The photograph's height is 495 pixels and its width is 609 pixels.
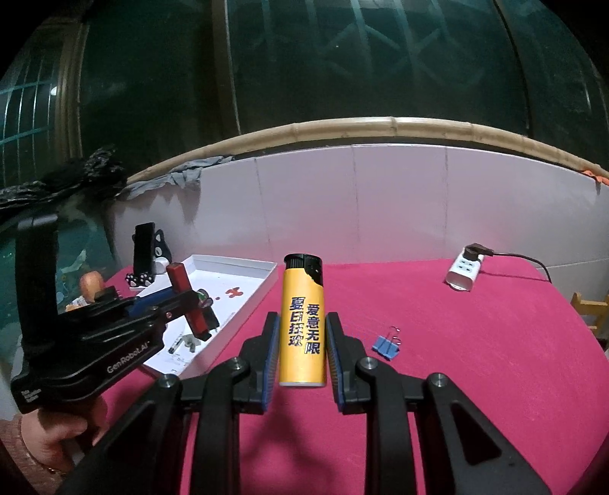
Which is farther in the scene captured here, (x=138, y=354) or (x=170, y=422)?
(x=138, y=354)

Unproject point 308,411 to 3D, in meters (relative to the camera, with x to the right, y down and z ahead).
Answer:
(0.007, 0.172, 0.220)

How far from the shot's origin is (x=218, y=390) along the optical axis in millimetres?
64

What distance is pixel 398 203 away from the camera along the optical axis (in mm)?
434

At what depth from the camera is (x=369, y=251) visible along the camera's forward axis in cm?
48.7

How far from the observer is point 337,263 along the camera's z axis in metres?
0.510

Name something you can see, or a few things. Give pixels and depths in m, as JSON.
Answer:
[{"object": "black cap", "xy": [295, 261], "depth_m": 0.140}, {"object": "small blue binder clip", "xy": [386, 347], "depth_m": 0.273}]

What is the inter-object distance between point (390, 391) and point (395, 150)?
1.435 feet

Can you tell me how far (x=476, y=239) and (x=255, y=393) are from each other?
55.2 centimetres

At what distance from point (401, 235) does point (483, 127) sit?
343 mm

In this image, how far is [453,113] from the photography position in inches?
19.05

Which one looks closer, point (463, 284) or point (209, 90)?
point (463, 284)

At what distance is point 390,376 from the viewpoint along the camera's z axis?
0.230 ft

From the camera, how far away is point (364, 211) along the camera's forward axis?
0.455m

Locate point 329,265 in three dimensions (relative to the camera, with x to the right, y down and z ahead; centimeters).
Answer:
(5.9, 2.0, 50.7)

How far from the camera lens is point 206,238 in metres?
0.549

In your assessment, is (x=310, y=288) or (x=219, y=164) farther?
(x=219, y=164)

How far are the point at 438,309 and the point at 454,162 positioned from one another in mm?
292
